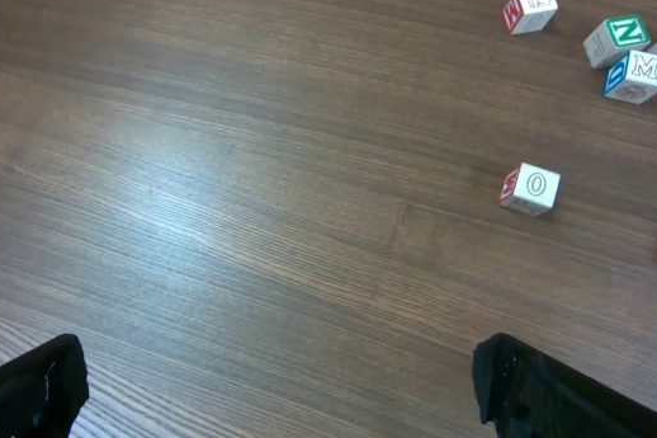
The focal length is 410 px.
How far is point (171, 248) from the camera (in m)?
0.365
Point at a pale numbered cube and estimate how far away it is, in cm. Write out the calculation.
Location: (637, 74)
Edges: (631, 101), (641, 53)
Apparent span = √((641 - 631)² + (101 - 53)²) = 49 px
Physical span ≈ 4.1 cm
Depth = focal length × physical span / apparent span = 410 × 4.1 / 49 = 34.3 cm
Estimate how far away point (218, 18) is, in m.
0.432
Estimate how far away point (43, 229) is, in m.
0.378
